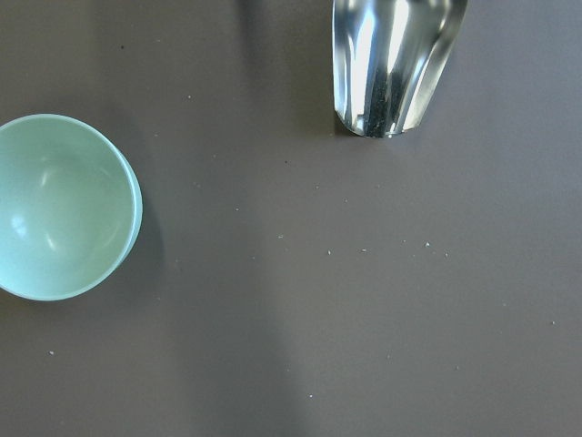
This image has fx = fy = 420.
* **the spot at pixel (411, 63) depth from viewpoint:** 322 mm
* **metal scoop (x, y):** (396, 60)
